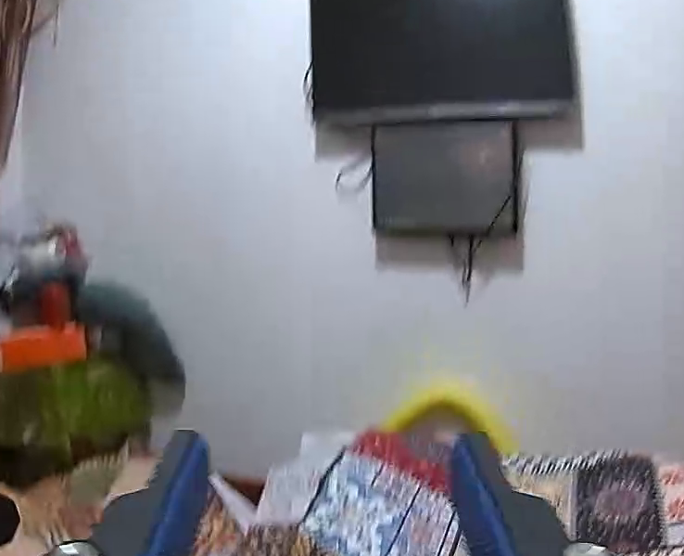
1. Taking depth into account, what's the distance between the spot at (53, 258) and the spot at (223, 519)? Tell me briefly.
Roughly 1.07 meters.
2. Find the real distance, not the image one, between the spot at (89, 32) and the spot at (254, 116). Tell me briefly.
Straight line: 0.88 meters.
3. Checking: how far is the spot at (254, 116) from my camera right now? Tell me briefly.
1.74 meters from the camera.
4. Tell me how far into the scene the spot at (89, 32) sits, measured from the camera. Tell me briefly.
Estimated at 1.95 meters.
